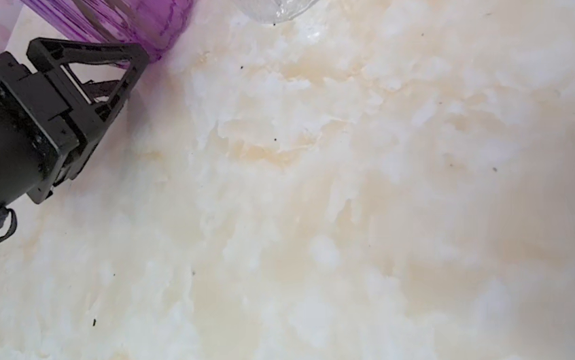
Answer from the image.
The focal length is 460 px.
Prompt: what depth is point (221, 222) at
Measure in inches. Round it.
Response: 11 inches

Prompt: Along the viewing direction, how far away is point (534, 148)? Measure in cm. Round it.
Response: 19 centimetres

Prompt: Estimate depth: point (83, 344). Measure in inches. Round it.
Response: 12 inches

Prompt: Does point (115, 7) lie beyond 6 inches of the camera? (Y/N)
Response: Y

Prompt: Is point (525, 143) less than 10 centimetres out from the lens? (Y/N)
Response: N

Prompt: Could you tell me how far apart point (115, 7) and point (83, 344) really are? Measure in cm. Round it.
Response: 22 centimetres

